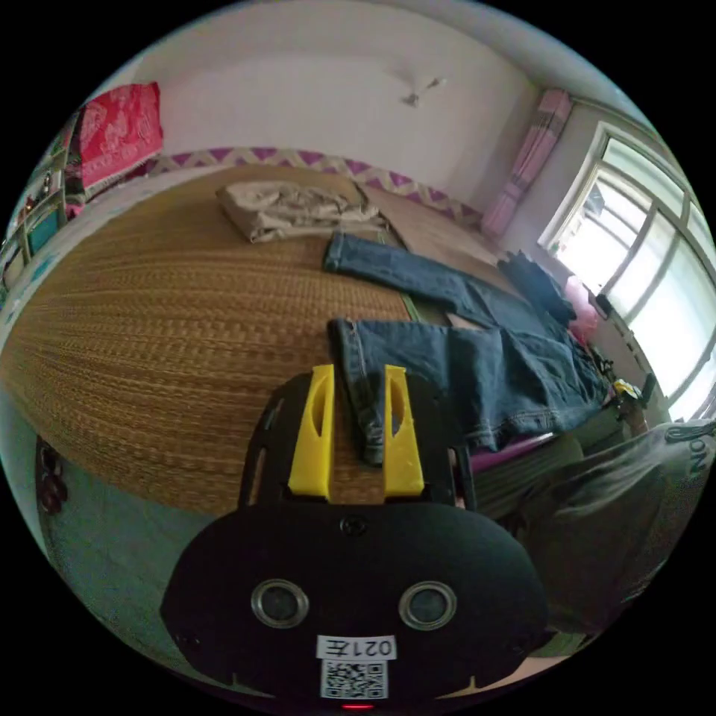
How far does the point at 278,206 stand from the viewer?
1.550 ft

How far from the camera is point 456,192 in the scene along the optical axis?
1.720 meters

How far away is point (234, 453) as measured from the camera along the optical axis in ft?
0.504

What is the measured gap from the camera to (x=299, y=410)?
89 mm

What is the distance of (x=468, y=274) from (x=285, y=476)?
2.524 feet

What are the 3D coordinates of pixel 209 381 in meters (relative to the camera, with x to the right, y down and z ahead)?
(-0.154, 0.017, 0.181)

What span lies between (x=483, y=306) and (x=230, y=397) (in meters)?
0.623

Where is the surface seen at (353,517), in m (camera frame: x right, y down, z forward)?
(-0.002, 0.042, 0.049)

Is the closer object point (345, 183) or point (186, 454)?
point (186, 454)

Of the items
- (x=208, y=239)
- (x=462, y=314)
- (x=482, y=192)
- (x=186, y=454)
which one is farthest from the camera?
(x=482, y=192)

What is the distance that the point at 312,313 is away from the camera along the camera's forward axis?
0.919 feet

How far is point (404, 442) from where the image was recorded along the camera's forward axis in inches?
3.01

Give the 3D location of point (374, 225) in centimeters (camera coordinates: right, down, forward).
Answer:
(3.6, -41.9, 56.0)

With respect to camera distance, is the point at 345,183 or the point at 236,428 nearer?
the point at 236,428

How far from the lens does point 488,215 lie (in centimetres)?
173.6

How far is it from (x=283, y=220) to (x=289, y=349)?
1.073 ft

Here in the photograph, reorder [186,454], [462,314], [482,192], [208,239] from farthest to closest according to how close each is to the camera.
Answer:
[482,192] → [462,314] → [208,239] → [186,454]

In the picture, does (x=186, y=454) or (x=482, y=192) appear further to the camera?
(x=482, y=192)

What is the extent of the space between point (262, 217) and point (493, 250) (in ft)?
5.964

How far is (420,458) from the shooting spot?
0.070m

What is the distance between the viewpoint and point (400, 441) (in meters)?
0.077

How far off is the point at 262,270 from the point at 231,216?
0.240 meters

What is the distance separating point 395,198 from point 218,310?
1739mm
